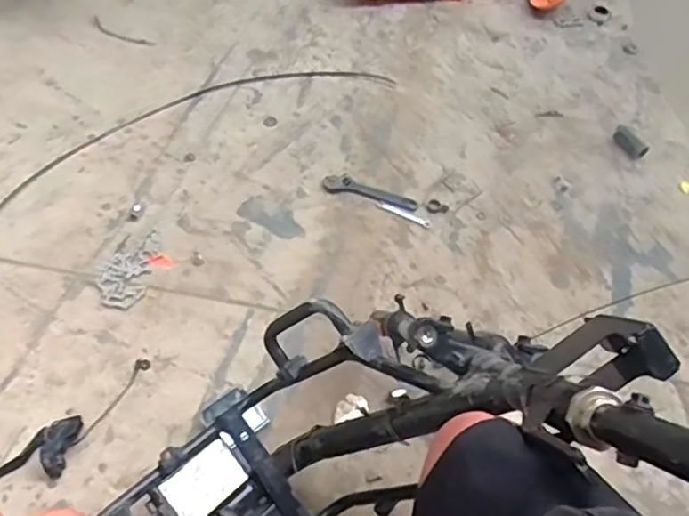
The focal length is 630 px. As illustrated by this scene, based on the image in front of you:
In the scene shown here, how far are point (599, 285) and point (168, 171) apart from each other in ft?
2.851

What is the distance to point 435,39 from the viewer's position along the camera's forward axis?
1528 mm

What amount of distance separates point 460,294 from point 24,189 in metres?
0.889

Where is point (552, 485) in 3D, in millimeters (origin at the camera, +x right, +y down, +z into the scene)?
(146, 159, 442)

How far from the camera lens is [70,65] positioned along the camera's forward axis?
1.454 m

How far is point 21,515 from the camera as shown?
933 mm

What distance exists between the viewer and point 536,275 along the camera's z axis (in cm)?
117.1

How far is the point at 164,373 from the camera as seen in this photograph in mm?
1056

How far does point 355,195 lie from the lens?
1.273 metres

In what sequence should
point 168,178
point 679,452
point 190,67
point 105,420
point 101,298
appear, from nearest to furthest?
point 679,452 → point 105,420 → point 101,298 → point 168,178 → point 190,67

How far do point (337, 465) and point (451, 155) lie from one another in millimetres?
684

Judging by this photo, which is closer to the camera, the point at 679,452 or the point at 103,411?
the point at 679,452

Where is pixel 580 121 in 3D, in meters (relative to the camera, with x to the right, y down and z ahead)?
(0.515, -0.298, 1.378)

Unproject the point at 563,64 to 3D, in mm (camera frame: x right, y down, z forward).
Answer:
(509, -449, 1466)

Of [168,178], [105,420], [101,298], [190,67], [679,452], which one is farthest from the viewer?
[190,67]

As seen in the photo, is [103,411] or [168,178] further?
[168,178]

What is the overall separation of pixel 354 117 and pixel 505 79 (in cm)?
37.2

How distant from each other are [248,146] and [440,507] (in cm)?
99.3

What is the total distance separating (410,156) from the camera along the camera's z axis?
52.26 inches

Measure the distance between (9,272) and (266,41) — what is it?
0.778 metres

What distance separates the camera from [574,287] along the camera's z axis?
1.161 m

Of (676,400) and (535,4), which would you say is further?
(535,4)

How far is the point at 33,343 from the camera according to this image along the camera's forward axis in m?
1.076
